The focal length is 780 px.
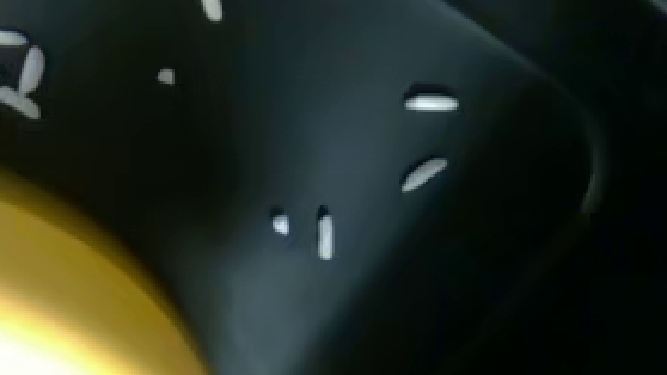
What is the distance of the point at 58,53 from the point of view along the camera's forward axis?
96 millimetres

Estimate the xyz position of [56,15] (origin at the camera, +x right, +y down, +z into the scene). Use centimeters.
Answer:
(-3.4, -2.1, 9.4)

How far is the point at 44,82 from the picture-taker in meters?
0.097

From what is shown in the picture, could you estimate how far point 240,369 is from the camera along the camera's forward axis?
0.382ft

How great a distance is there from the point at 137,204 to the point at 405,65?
40 millimetres

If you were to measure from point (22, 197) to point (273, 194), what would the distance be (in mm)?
34

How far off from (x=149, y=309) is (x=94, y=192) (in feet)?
0.060

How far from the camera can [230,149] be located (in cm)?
10.3

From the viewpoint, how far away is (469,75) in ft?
0.336

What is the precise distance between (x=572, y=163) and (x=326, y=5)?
0.133 feet

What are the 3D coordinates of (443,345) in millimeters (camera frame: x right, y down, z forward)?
(16, 24, 119)

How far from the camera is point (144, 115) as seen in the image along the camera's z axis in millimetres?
100

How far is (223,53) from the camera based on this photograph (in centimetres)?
9.8

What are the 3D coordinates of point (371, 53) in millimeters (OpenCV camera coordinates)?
(5, -17, 100)

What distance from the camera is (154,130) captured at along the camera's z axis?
0.332 ft

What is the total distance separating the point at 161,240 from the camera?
10.7 cm

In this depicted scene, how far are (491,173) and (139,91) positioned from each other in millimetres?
49

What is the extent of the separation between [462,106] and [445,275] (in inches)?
1.01
